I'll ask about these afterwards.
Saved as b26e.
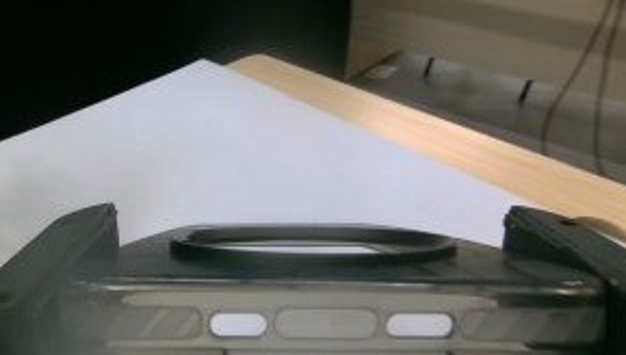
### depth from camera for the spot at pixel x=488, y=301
Looks like 7.1 centimetres.

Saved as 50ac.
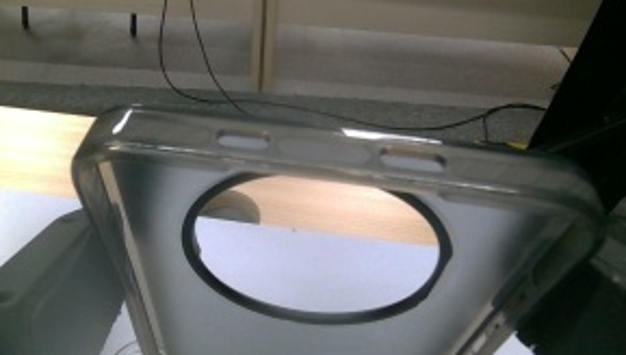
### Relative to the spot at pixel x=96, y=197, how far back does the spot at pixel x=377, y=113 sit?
The gap is 151.5 centimetres.

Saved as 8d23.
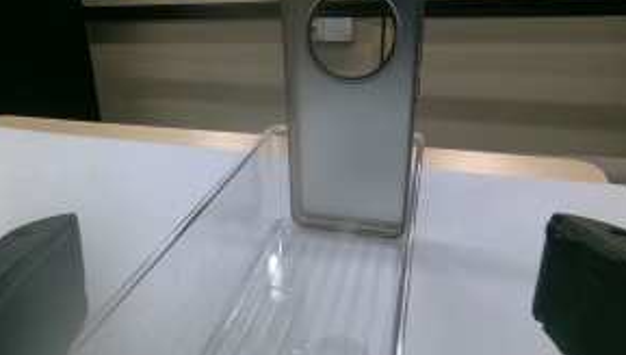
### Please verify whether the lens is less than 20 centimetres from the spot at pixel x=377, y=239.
No.

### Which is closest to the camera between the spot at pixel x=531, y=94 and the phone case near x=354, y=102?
The phone case near x=354, y=102 is in front.

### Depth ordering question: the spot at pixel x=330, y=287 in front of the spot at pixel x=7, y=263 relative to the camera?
No.

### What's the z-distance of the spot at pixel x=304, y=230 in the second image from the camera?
I'd estimate 27.2 centimetres.

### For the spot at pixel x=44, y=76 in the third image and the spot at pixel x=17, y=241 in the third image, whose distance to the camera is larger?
The spot at pixel x=44, y=76 in the third image is further.

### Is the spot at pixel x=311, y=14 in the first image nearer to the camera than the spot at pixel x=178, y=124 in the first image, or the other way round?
It's the spot at pixel x=178, y=124 in the first image.

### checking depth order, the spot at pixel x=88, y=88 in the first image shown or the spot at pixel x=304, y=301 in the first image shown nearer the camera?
The closer one is the spot at pixel x=304, y=301 in the first image shown.

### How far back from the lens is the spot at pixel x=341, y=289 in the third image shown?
It's 27.7 centimetres away.

